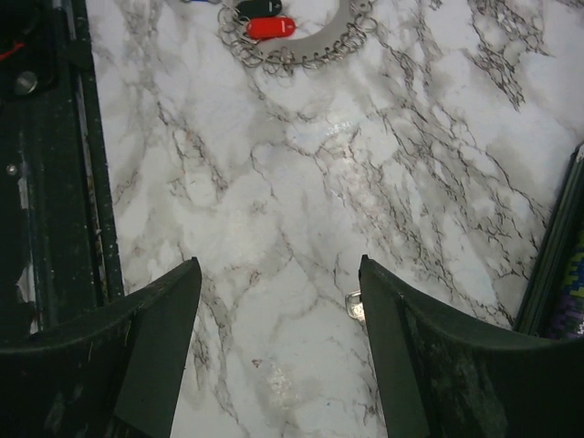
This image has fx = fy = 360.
- teleop check: sideways distance from claw to the red-headed key (centimetres)? Answer in JSON. Count left as positive.
- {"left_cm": 1.1}
- Along the approach direction, how far must the gripper still advance to reach the red-headed key (centimetres)? Answer in JSON.
- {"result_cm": 29.1}
- do i go right to grab the silver C-shaped plate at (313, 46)? Answer in JSON.
- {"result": true}
- Give the along-axis distance from the fingertip plane to the silver C-shaped plate. (Unit: centimetres) Answer in JSON.
- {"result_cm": 26.8}
